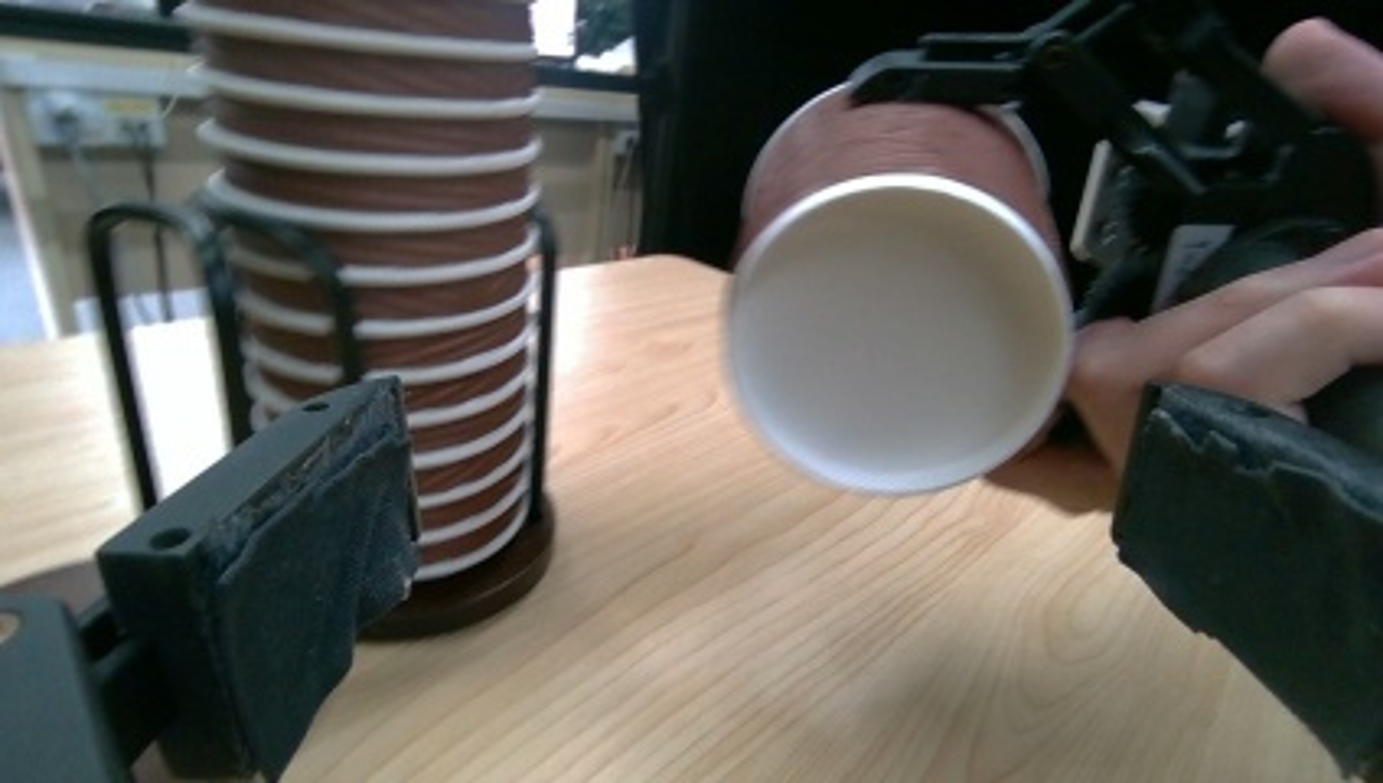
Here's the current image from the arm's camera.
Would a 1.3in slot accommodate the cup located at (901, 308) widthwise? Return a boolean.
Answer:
False
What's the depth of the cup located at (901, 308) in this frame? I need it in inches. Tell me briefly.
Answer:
5.3in from the camera.
